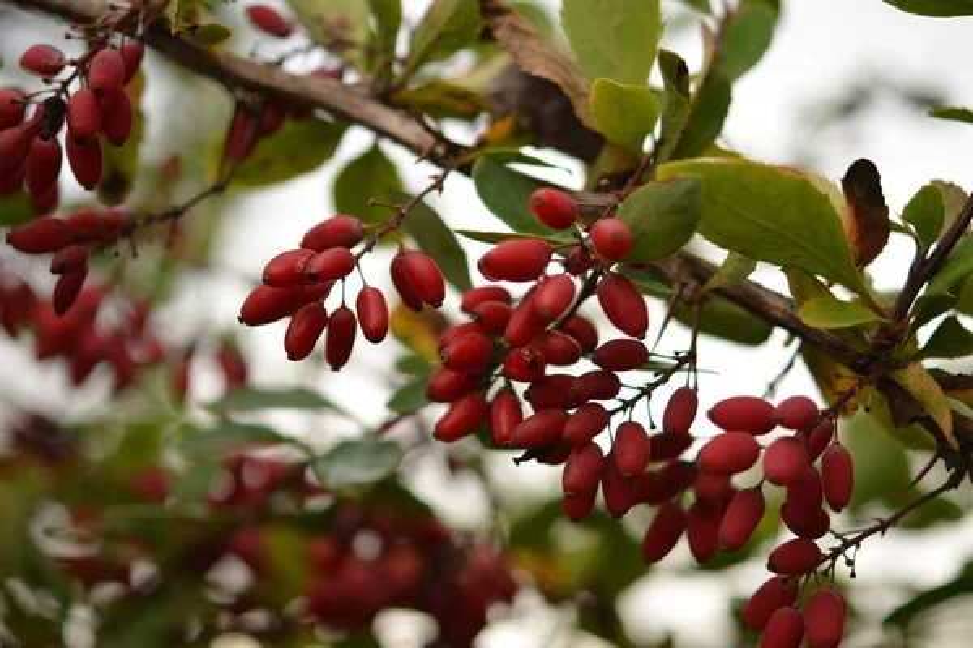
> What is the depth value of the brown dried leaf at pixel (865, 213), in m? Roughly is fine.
Roughly 0.24 metres from the viewpoint.
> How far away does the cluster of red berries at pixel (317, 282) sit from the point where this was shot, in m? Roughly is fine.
0.23 metres, roughly.
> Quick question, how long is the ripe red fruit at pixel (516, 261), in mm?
Around 10 millimetres long.
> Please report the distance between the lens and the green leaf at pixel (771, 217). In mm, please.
218 millimetres.
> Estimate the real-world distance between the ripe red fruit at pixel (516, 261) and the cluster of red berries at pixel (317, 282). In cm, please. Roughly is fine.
approx 3 centimetres
